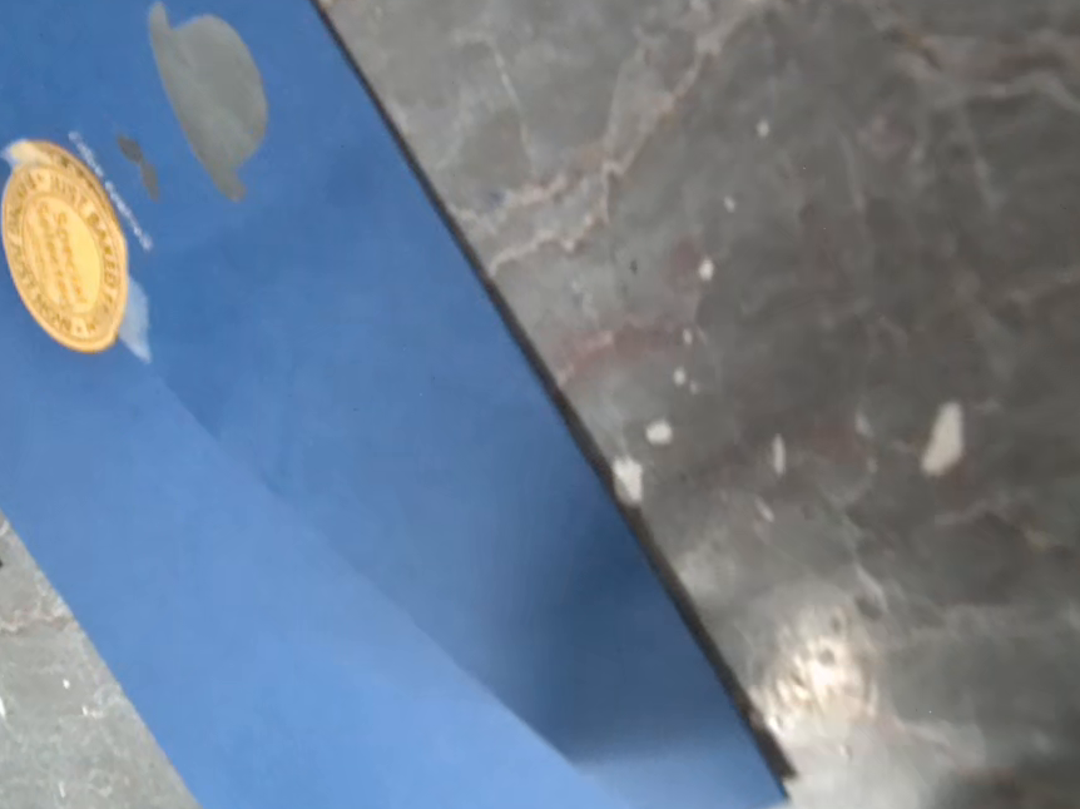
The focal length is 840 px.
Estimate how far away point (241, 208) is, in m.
0.110
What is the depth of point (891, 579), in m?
0.093
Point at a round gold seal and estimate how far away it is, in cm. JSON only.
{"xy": [63, 242], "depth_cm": 12.4}
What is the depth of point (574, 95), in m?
0.089
